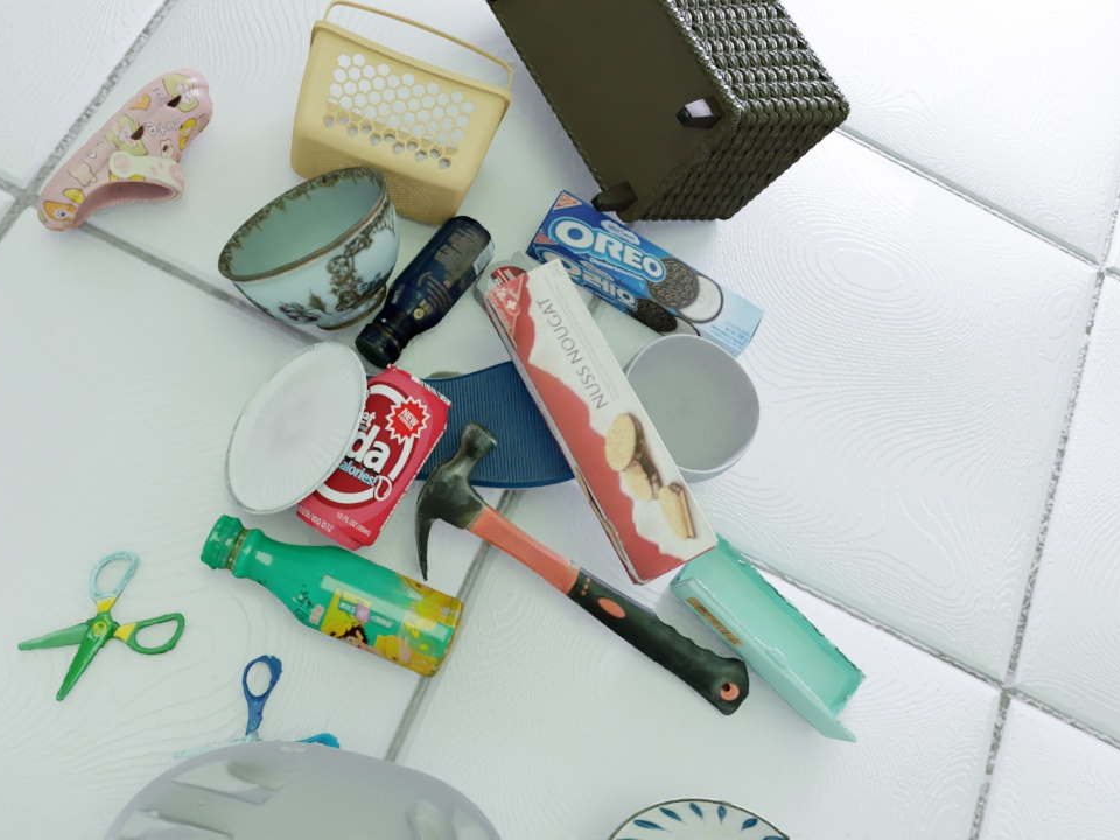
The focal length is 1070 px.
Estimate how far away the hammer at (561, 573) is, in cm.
90.3
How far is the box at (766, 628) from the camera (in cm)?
92.0
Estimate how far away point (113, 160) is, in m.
0.897
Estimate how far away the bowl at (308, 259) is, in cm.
92.5
